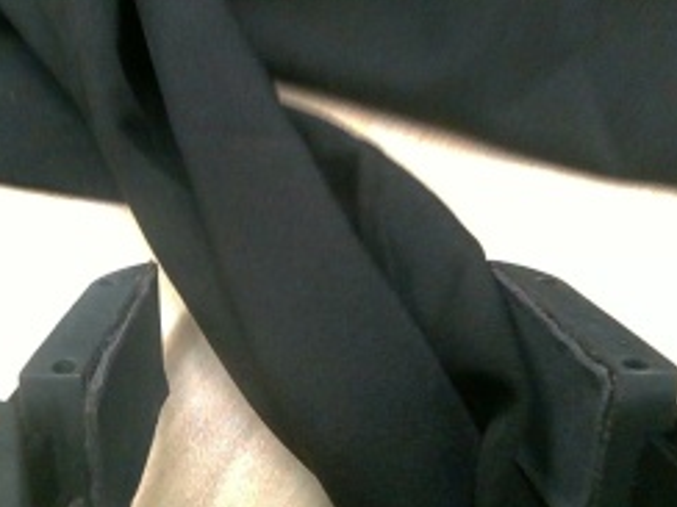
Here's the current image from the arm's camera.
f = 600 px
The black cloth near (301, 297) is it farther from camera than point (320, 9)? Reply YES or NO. NO
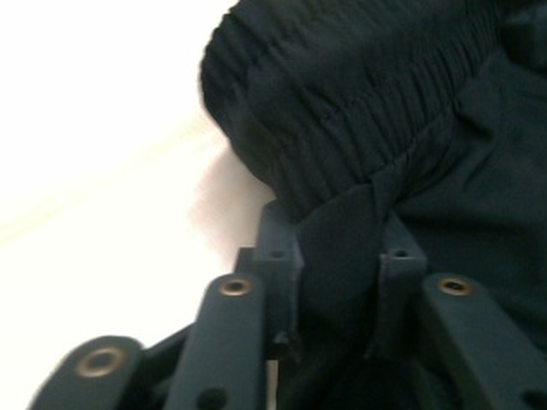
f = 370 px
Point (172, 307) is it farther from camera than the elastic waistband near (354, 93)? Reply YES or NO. YES
